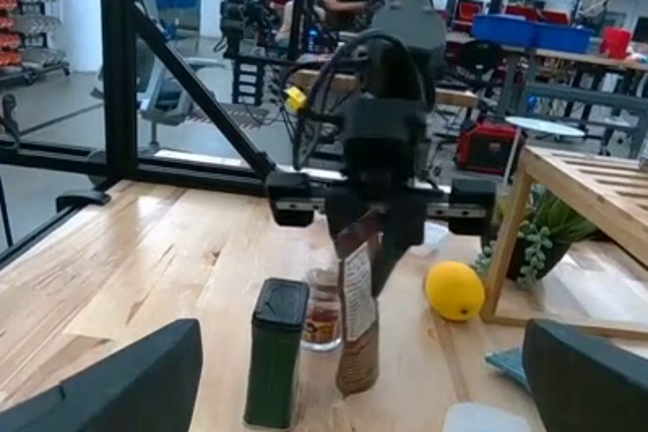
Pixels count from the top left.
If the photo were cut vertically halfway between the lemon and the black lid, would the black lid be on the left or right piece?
Left.

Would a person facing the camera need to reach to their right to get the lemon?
No.

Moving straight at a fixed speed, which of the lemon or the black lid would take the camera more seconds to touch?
The lemon.

